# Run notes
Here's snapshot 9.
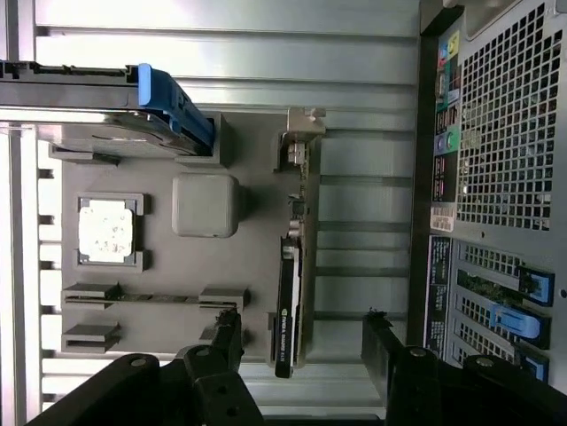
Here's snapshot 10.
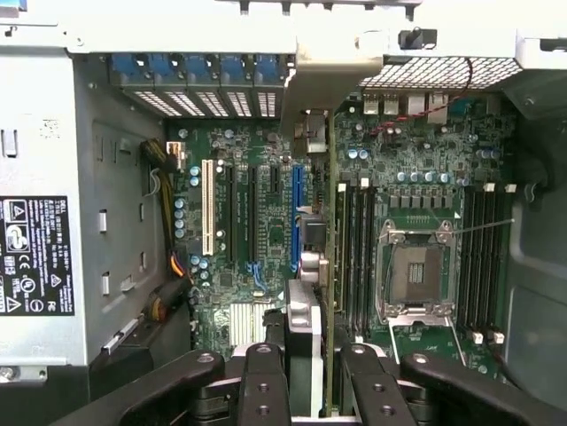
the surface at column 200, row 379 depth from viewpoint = 92 mm
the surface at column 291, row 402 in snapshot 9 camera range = 314 mm
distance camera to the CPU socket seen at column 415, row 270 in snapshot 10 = 335 mm
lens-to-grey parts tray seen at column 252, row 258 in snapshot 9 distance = 300 mm
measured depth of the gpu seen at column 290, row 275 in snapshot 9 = 223 mm
